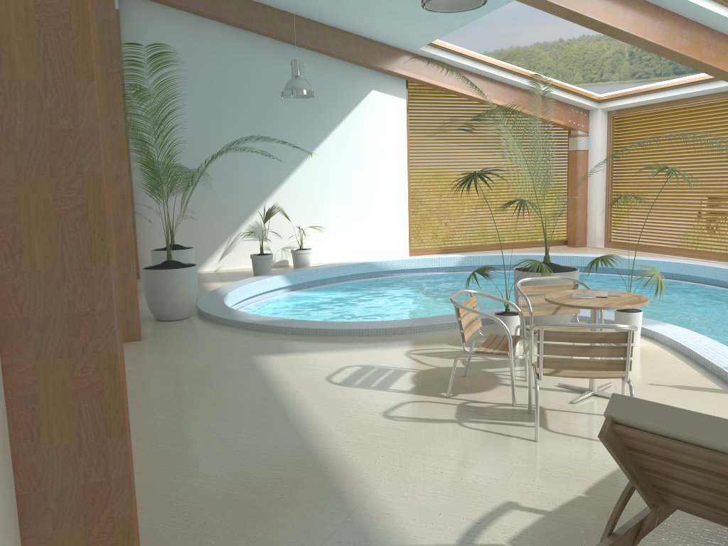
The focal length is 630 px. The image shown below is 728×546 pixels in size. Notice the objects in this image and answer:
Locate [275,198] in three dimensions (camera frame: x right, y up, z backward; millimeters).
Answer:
(-1724, 1447, -12279)

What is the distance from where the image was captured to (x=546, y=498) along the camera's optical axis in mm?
3126

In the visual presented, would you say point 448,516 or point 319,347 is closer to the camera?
point 448,516

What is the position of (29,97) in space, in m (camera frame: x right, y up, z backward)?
(-0.88, 0.46, -1.66)

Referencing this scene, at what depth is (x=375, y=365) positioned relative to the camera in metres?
5.50

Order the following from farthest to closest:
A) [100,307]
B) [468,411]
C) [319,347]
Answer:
1. [319,347]
2. [468,411]
3. [100,307]

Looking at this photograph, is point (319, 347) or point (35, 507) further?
point (319, 347)

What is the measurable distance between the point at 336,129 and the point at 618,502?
36.1 feet

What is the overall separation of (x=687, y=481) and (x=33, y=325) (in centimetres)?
208

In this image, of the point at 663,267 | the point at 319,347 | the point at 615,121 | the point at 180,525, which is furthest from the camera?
the point at 615,121

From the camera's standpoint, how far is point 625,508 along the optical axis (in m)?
3.01

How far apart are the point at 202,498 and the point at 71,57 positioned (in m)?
2.32

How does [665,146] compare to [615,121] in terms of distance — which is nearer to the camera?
[665,146]

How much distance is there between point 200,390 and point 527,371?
8.43 feet

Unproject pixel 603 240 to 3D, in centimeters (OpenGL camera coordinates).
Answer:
(540, 73, -1423)

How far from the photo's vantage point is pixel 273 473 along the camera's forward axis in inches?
137

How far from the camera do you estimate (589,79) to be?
60.9ft

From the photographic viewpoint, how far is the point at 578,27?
18.5 meters

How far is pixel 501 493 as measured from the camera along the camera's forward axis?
319 centimetres

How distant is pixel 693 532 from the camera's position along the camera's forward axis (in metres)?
2.80

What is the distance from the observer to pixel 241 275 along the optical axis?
1142 cm

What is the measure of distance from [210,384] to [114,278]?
3.41 m

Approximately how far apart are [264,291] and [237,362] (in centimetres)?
462
